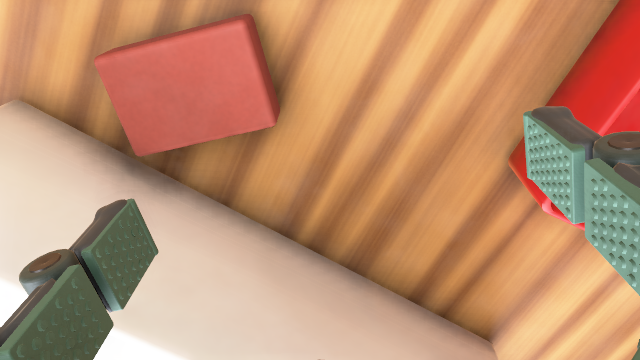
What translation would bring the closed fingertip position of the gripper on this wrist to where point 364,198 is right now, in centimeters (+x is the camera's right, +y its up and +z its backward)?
(4.2, -1.6, -30.4)

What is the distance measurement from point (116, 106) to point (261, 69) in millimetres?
126

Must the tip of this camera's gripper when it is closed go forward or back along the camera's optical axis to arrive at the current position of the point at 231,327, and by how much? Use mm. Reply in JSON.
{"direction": "forward", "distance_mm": 177}

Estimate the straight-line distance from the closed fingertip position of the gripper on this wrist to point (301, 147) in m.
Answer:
0.28

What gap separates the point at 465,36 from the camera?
0.40 meters

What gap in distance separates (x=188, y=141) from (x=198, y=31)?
0.09 meters

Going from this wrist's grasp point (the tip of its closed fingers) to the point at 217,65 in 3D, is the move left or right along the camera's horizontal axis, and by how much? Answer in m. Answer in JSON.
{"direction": "left", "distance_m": 0.084}

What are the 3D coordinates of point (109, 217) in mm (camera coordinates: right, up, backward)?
(-71, -13, -163)

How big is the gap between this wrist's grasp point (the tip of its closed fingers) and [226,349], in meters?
0.20

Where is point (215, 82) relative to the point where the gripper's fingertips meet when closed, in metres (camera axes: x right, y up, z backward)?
(-0.087, 0.081, -0.216)

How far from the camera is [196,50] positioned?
377 millimetres

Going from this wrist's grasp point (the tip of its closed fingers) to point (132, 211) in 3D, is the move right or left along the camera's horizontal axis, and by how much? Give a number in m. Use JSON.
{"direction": "left", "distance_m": 0.069}

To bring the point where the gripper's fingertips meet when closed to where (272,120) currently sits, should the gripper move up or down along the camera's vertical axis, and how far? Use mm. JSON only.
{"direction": "up", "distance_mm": 52}

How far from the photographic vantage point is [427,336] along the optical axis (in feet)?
1.59

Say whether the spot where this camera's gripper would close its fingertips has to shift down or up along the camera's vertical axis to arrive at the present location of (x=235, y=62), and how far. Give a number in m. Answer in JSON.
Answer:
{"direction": "up", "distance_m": 0.095}

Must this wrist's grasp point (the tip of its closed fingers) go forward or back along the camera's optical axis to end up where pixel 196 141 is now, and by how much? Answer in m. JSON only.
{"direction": "forward", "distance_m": 0.240}

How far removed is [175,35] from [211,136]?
8.5 centimetres

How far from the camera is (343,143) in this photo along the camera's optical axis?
451mm

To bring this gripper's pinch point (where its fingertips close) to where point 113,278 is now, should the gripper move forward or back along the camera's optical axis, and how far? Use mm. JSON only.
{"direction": "back", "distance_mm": 18}

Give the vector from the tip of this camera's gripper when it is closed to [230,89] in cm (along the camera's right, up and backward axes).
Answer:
(-7.5, 7.6, -21.8)
